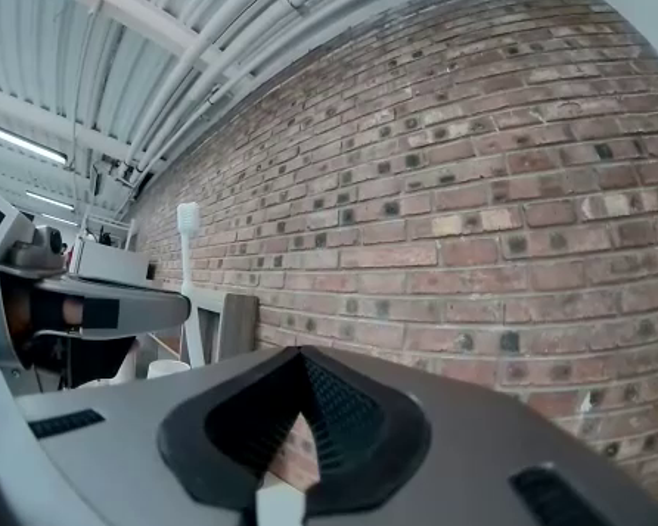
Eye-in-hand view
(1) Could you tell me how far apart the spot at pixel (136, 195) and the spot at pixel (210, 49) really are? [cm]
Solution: ~286cm
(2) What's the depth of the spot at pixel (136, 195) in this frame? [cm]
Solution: ~264cm
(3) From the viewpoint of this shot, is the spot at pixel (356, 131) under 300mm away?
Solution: no
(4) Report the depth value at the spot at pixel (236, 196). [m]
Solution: ~0.94m
